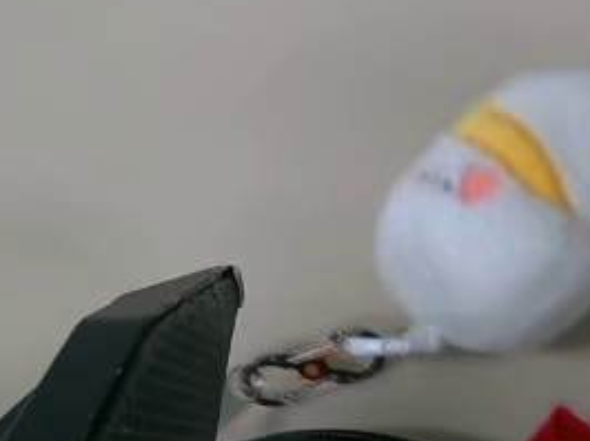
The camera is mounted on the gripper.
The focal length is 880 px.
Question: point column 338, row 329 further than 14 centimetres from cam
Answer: Yes.

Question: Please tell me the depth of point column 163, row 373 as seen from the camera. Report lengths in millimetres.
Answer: 80 millimetres.

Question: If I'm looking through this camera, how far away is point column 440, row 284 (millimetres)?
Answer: 169 millimetres.

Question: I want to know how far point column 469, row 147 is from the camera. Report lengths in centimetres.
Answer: 17.1 centimetres.

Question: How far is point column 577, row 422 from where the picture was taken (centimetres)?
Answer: 16.0 centimetres.

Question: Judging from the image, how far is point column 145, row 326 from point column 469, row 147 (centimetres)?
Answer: 10.6 centimetres.

